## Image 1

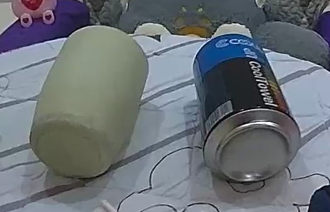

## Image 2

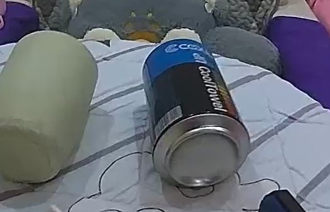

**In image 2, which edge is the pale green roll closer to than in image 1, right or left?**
left

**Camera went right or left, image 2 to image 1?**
left

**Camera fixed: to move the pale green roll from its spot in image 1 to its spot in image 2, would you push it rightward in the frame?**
no

